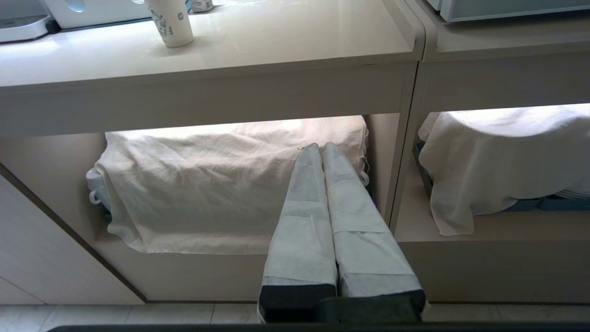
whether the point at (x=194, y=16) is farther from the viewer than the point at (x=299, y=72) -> yep
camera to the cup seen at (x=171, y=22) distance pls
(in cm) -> 49.9
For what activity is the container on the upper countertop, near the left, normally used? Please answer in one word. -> Drinking
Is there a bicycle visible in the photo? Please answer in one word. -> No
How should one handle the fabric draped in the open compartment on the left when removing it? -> Grasp the fabric gently by an edge and lift it slowly so that nothing beneath it is disturbed.
